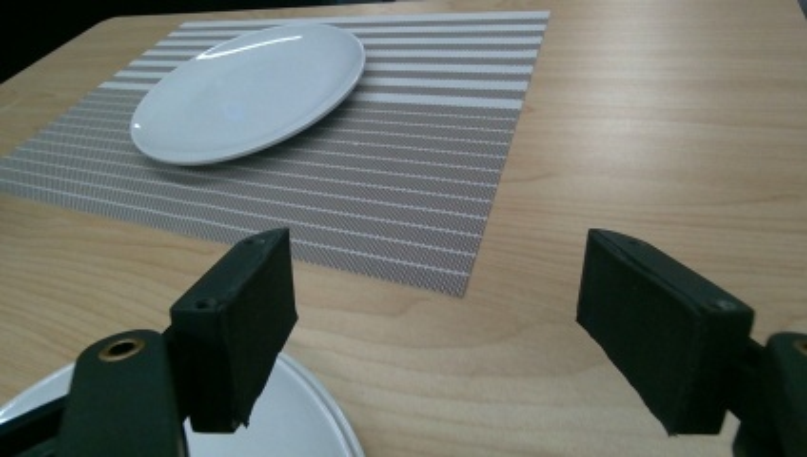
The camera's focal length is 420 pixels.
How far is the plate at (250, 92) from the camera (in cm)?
33.6
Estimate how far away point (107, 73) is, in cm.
46.3
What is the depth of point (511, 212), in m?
0.228
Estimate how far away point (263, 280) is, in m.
0.079
